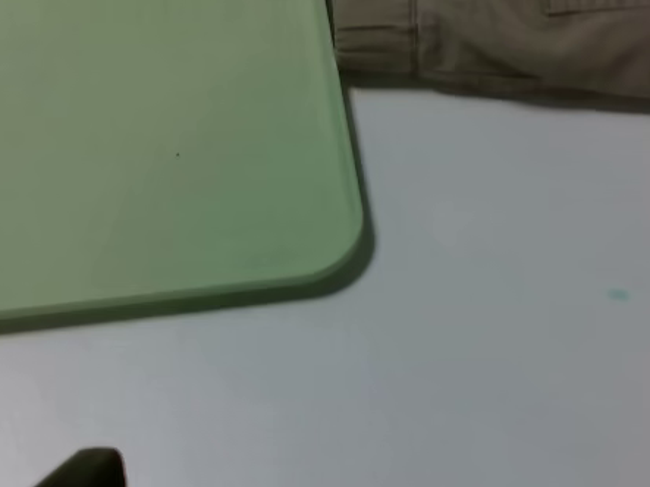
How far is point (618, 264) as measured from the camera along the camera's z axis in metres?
0.403

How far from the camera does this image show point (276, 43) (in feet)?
1.586

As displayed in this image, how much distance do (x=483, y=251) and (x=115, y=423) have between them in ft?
0.585

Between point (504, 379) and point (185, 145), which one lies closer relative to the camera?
point (504, 379)

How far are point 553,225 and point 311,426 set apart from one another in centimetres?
15.0

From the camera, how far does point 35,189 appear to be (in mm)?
430

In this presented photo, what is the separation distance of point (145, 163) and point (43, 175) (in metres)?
0.048

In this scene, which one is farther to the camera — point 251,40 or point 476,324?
point 251,40

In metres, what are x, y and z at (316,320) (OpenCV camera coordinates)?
(-0.004, 0.034, 0.391)

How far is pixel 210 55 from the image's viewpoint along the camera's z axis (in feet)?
1.572

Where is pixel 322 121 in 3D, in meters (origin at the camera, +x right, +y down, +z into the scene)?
(-0.001, -0.062, 0.453)

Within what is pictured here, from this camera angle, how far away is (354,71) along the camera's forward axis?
0.474 metres

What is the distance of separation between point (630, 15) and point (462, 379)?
206 mm

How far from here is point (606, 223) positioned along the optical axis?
1.365 ft

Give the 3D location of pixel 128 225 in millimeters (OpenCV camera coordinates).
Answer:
(-91, -8, 418)

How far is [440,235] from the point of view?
1.361ft

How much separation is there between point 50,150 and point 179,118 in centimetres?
6.4

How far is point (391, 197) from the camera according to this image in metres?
0.428

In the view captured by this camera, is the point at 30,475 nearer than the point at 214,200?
Yes

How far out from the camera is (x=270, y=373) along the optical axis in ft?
1.237

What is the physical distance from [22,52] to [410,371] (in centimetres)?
26.9
